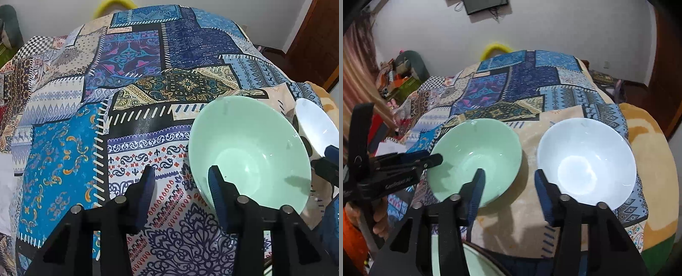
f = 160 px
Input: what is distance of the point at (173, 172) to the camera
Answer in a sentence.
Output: The point at (173, 172) is at a depth of 15.9 cm.
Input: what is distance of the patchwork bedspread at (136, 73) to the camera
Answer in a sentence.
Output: The patchwork bedspread at (136, 73) is at a depth of 32.1 cm.
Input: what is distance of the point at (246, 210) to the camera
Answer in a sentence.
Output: The point at (246, 210) is at a depth of 6.5 cm.
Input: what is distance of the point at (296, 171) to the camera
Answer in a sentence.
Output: The point at (296, 171) is at a depth of 13.0 cm.
